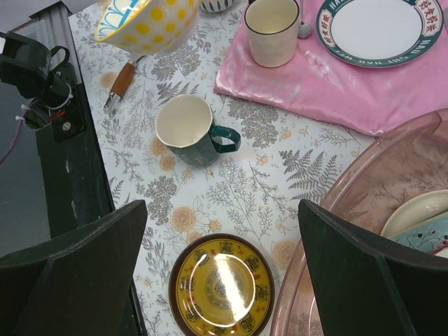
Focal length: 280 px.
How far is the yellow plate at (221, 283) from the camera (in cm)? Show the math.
True size ≈ 14.9 cm
Edges: (169, 284), (273, 284)
Size in pixels = 273 - 169 = 104 px
Distance from the camera = focal length × true size / size in pixels = 280 × 14.9 / 104 = 40.1 cm
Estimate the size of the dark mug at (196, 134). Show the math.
True size ≈ 11.3 cm
Edges: (165, 103), (218, 156)
Size in pixels = √((218 - 165)² + (156 - 103)²) = 75 px
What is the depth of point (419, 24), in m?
0.464
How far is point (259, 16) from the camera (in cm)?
46.9
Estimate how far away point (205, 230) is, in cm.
43.3
